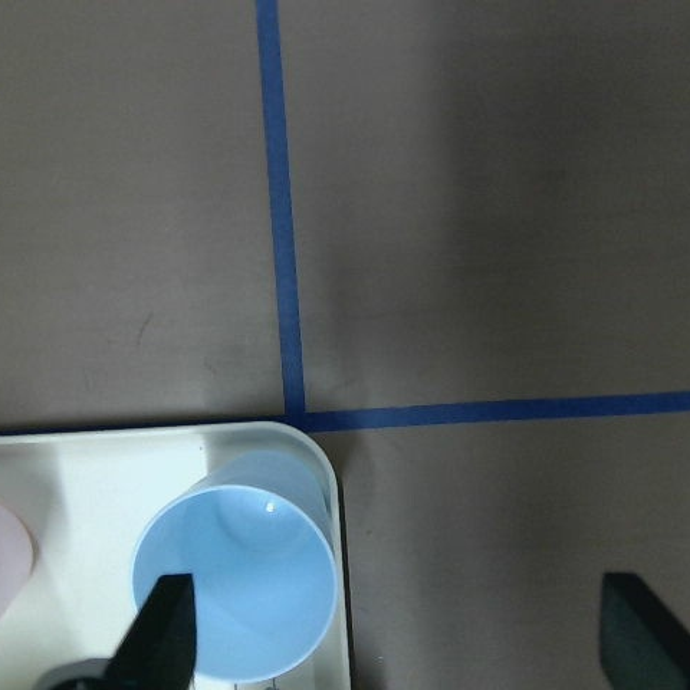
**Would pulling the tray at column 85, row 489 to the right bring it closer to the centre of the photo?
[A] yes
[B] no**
[A] yes

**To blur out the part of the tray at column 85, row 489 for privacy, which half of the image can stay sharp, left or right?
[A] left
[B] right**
[B] right

